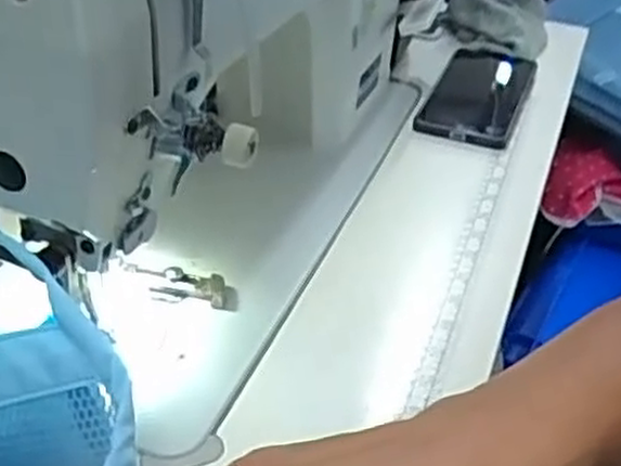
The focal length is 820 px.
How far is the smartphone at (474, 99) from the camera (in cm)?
73.6
